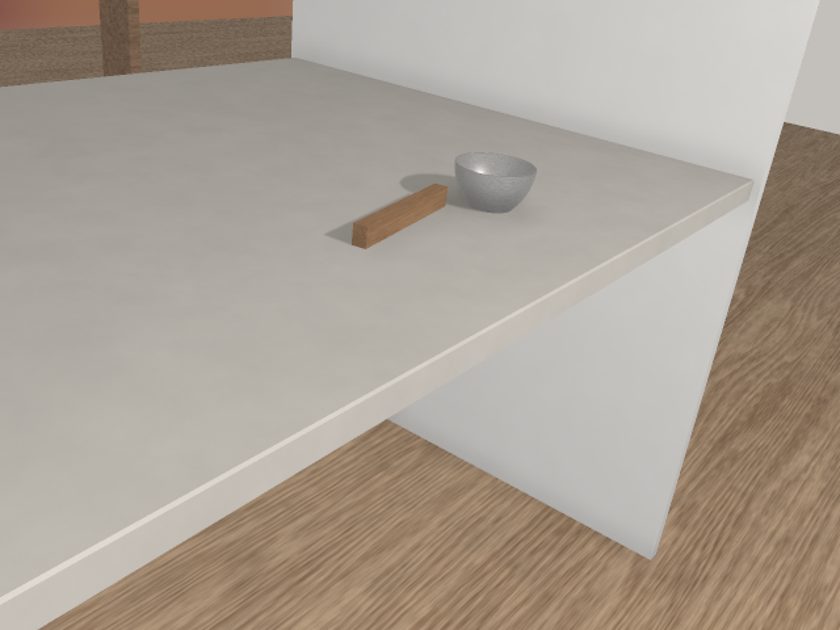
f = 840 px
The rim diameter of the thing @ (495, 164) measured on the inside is 3.3 inches.
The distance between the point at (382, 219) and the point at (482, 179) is 5.3 inches.
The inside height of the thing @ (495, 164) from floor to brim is 1.7 inches.
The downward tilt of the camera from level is 26 degrees.
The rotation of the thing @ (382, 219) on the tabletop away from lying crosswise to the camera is 62 degrees.
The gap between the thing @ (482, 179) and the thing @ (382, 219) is 0.5 inches.
